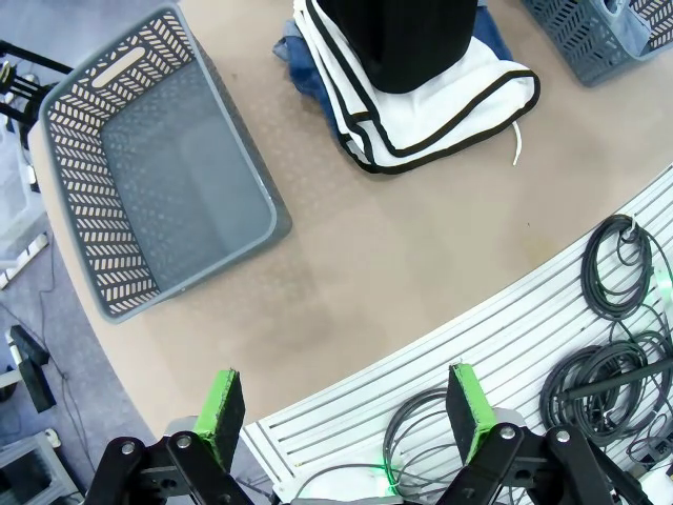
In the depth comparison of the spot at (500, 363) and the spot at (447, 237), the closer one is the spot at (447, 237).
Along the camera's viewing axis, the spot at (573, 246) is 56 cm out.
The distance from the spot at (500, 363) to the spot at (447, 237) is 28 cm.
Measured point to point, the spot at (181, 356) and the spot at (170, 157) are 27 cm apart.
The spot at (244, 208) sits 46 cm from the camera.
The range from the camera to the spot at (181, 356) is 47 cm.
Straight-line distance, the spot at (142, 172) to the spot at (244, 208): 16 cm.
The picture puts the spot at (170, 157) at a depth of 46 cm.
